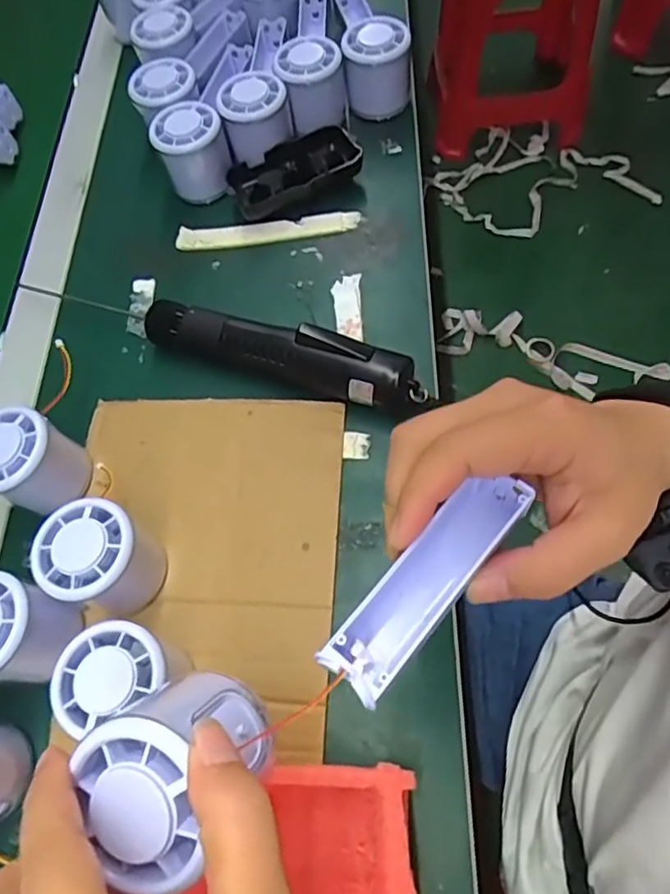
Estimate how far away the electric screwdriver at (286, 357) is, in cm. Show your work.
Edges: (147, 310), (427, 397)
True size parallel to the image plane: about 20.1 cm
Apparent size = sqrt((427 - 147)^2 + (397 - 310)^2) = 293 px
Focal length: about 620 px
Distance from the camera = focal length * true size / apparent size = 620 * 20.1 / 293 = 42.5 cm
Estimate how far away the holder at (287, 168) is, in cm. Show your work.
Edges: (236, 199), (360, 145)
True size parallel to the image plane: about 11.0 cm
Apparent size = sqrt((360 - 236)^2 + (199 - 145)^2) = 135 px
Distance from the camera = focal length * true size / apparent size = 620 * 11.0 / 135 = 50.5 cm
